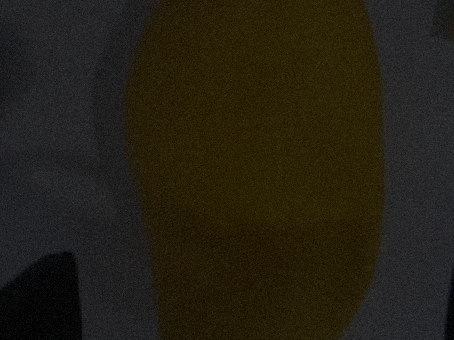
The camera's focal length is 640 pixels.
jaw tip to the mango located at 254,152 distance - 37 millimetres.
